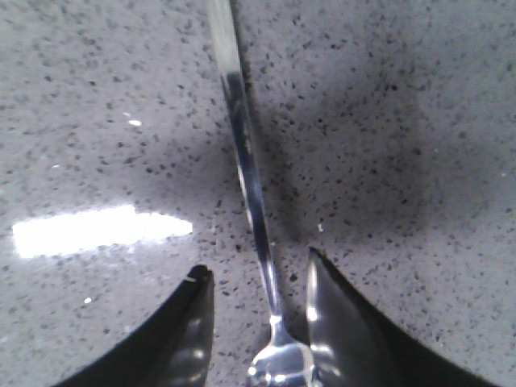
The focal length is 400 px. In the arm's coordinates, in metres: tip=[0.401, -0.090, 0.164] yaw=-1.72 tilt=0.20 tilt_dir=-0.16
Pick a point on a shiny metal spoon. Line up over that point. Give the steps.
Shiny metal spoon: pixel (284, 363)
Spot straight below the gripper: (264, 243)
Offset right in the image ≈ 0.007 m
Offset up in the image ≈ -0.054 m
Image right, in the arm's axes = (cos(yaw), sin(yaw)) = (cos(-1.72), sin(-1.72)) = (-0.149, -0.989)
Image up, in the arm's axes = (-sin(yaw), cos(yaw)) = (0.989, -0.149)
Move = offset right × image right + offset up × image up = 0.007 × (-0.149, -0.989) + (-0.054) × (0.989, -0.149) = (-0.054, 0.001) m
Target = tip + move = (0.401, -0.090) + (-0.054, 0.001) = (0.347, -0.089) m
Distance to move = √((-0.054)² + 0.001²) = 0.054 m
Lined up before the move (within 0.02 m)? 0.054 ≥ 0.02, so no
